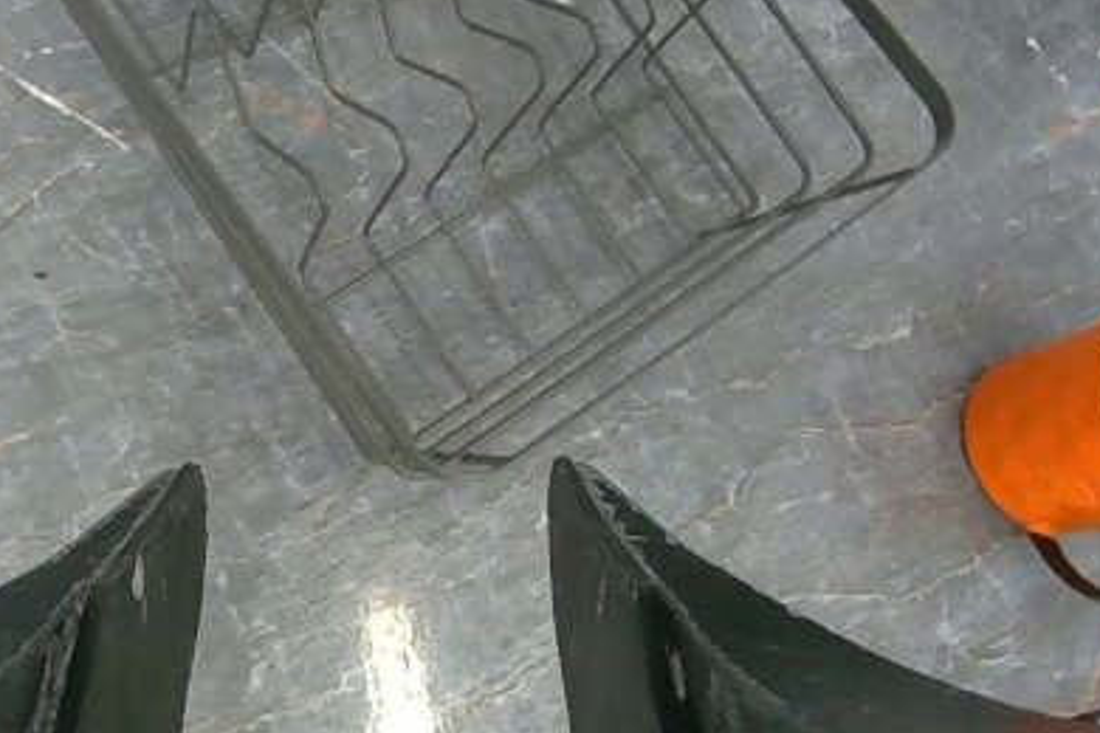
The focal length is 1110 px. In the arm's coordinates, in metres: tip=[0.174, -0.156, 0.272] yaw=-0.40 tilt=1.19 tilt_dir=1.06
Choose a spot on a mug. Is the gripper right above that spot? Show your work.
Mug: at (1064, 449)
Where the gripper would land: (186, 614)
Gap right in the image ≈ 0.339 m
Gap up in the image ≈ 0.065 m
Image right, in the arm's axes = (cos(yaw), sin(yaw)) = (cos(-0.40), sin(-0.40)) = (0.921, -0.389)
Image up, in the arm's axes = (-sin(yaw), cos(yaw)) = (0.389, 0.921)
Move = gap right * image right + gap up * image up = 0.339 * (0.921, -0.389) + 0.065 * (0.389, 0.921) = (0.338, -0.072) m
New position = tip + move = (0.174, -0.156) + (0.338, -0.072) = (0.512, -0.228) m
Length of the move = sqrt(0.338^2 + (-0.072)^2) = 0.346 m
Lined up (within 0.02 m)? 0.346 >= 0.02, so no
